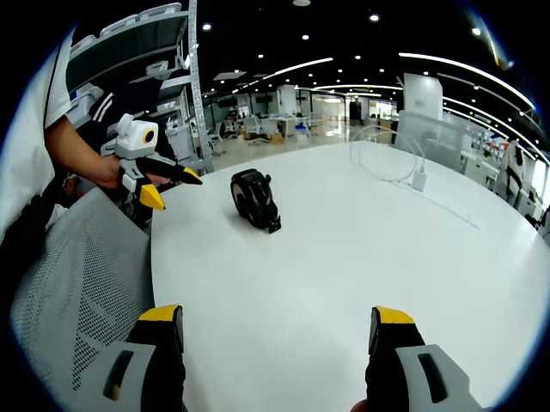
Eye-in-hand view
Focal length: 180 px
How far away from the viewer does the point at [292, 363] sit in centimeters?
Around 12.4 cm.
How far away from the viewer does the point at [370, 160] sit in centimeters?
Around 57.5 cm.
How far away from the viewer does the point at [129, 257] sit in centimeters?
Around 22.4 cm.
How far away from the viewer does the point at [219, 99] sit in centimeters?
Around 451.1 cm.
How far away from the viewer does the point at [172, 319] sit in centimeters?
Around 8.5 cm.
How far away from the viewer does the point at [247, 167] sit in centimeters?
Around 58.1 cm.
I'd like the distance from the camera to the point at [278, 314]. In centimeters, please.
Around 17.0 cm.
